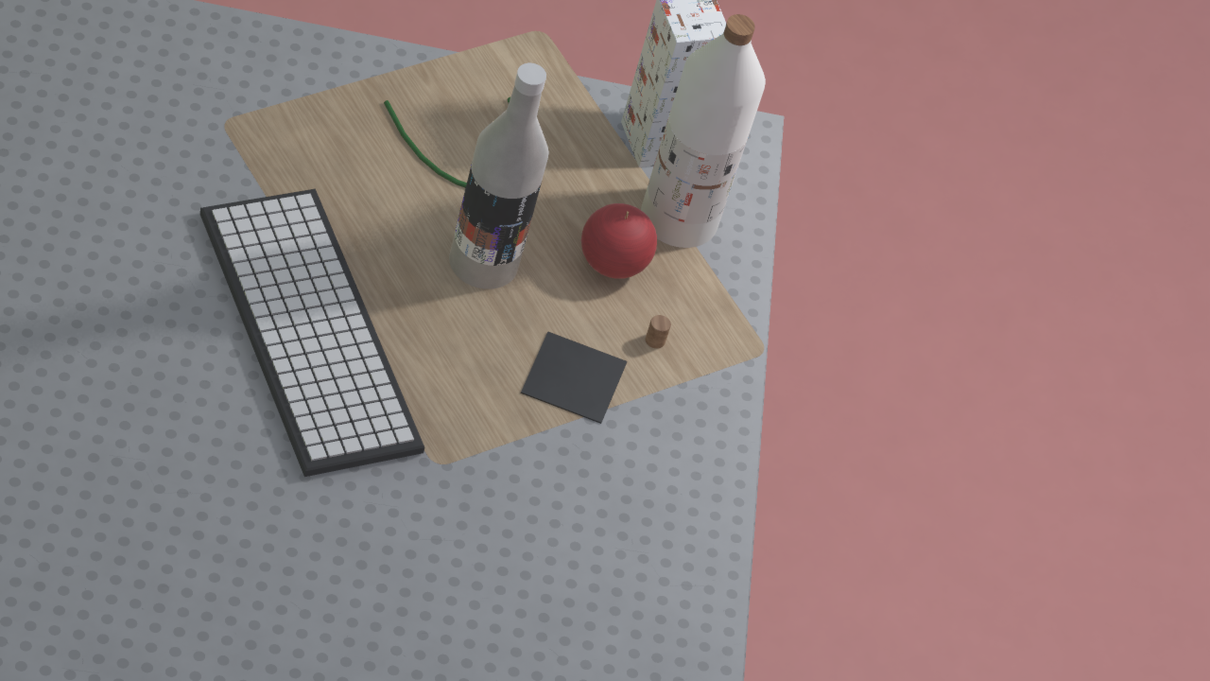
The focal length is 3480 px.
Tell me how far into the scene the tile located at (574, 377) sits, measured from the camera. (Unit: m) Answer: 3.69
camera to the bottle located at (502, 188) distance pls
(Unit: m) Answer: 3.62
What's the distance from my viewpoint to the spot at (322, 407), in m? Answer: 3.58
